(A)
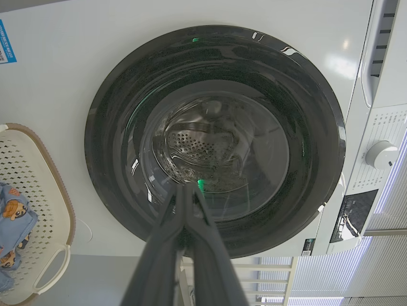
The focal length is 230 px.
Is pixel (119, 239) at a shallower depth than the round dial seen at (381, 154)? no
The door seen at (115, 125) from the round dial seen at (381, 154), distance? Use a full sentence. The distance from the door seen at (115, 125) to the round dial seen at (381, 154) is 464 mm.
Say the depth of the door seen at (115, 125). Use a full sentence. The camera sees the door seen at (115, 125) at a depth of 374 mm.
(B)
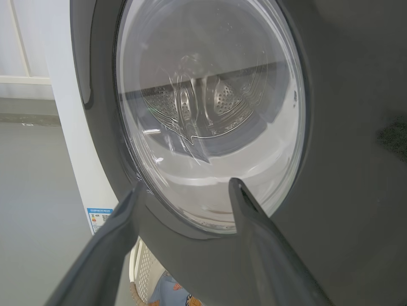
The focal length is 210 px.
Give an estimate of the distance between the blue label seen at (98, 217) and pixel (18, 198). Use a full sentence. The straight-line distance between the blue label seen at (98, 217) and pixel (18, 198) is 370 mm.
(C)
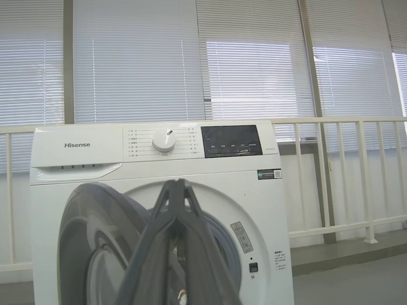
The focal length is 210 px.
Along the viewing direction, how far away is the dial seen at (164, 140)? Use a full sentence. The z-distance from the camera to the dial seen at (164, 140) is 472 mm.
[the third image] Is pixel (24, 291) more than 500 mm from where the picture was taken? yes
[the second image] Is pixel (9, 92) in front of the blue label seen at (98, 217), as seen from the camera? no
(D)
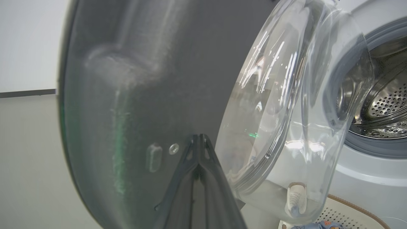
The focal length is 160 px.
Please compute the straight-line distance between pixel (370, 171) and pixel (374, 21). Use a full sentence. The direct distance between pixel (370, 171) and pixel (374, 21) works out to 366 mm.
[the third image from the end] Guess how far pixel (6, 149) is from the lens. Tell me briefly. The camera is separated from pixel (6, 149) by 857 mm.
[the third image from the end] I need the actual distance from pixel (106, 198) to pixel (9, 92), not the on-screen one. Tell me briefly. distance from pixel (106, 198) to pixel (9, 92) is roughly 1197 mm
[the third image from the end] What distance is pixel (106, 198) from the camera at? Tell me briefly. Along the camera's viewing axis, pixel (106, 198) is 487 mm out.
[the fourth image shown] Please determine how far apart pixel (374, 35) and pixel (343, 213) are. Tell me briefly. The distance from pixel (374, 35) to pixel (343, 213) is 478 mm.
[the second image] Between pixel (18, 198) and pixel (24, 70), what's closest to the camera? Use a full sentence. Looking at pixel (18, 198) and pixel (24, 70), the camera sits closer to pixel (18, 198).
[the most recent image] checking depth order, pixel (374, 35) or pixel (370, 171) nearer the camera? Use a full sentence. Between pixel (370, 171) and pixel (374, 35), the nearer to the camera turns out to be pixel (374, 35).
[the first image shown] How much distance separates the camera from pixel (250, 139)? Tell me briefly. The camera's distance to pixel (250, 139) comes out to 454 mm.
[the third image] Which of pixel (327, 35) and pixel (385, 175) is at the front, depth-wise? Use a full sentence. The nearer to the camera, of pixel (327, 35) and pixel (385, 175), is pixel (385, 175).
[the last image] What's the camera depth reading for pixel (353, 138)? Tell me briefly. The camera's distance to pixel (353, 138) comes out to 384 mm.
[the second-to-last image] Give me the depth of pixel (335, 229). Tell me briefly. The camera's distance to pixel (335, 229) comes out to 1469 mm.
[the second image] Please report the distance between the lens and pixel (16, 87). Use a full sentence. The estimated depth of pixel (16, 87) from the camera is 1113 mm.
